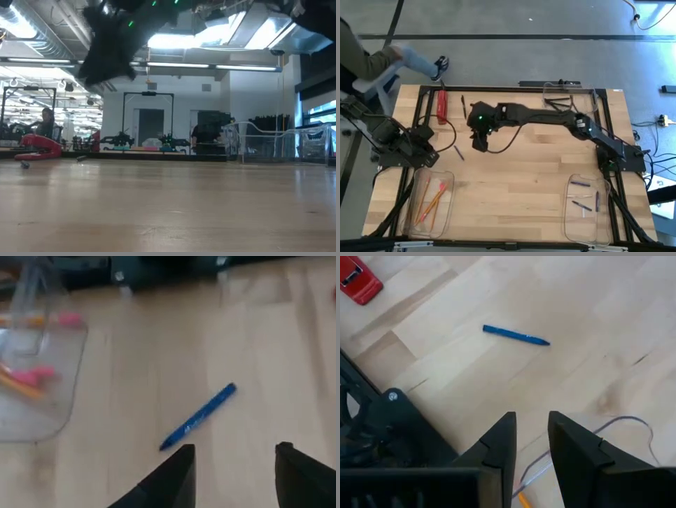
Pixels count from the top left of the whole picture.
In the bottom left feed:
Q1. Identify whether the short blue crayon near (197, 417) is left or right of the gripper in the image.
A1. left

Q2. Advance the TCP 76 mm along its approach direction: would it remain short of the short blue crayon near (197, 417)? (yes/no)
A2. yes

